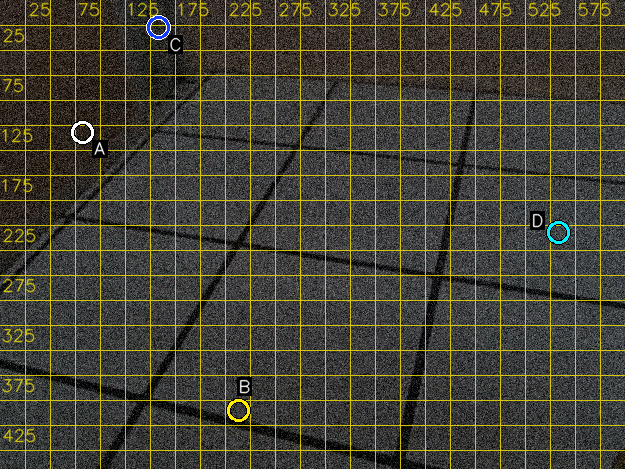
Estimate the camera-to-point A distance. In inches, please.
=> 17.4 inches.
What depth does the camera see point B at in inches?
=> 9.1 inches.
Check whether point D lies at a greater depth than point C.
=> No.
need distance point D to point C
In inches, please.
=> 14.1 inches.
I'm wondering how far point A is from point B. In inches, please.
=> 11.3 inches.
